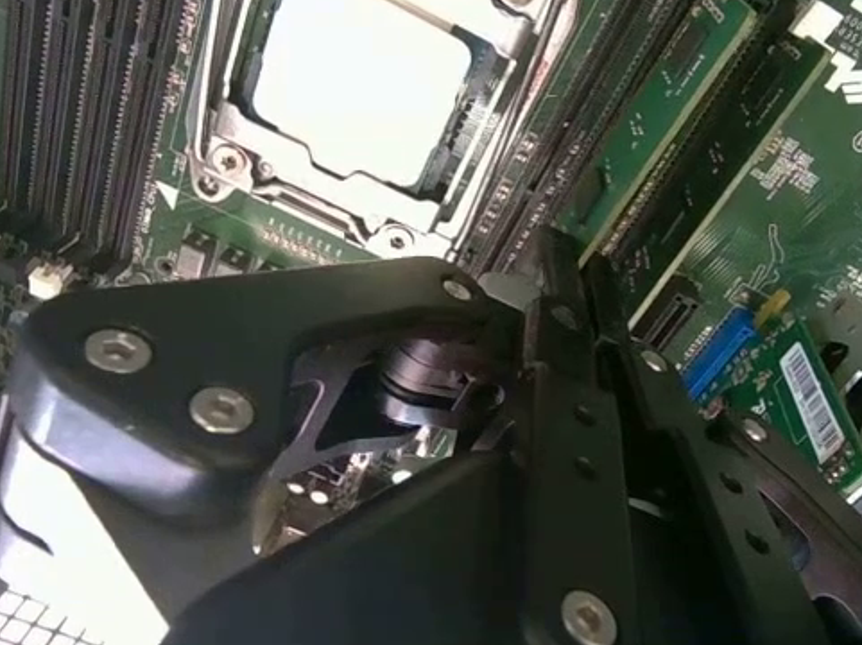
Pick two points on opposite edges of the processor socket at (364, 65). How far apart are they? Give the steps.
Physical size: about 7.8 cm
Endpoints: (205, 40), (538, 93)
Size in pixels = sqrt((538 - 205)^2 + (93 - 40)^2) = 337 px
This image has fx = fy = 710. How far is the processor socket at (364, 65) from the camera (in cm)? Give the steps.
Distance from the camera = focal length * physical size / size in pixels = 710 * 7.8 / 337 = 16.4 cm
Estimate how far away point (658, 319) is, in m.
0.189
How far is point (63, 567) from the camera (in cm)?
7.4
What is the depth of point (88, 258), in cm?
19.5
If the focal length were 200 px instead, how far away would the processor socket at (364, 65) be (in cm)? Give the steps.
Distance from the camera = focal length * physical size / size in pixels = 200 * 7.8 / 337 = 4.6 cm
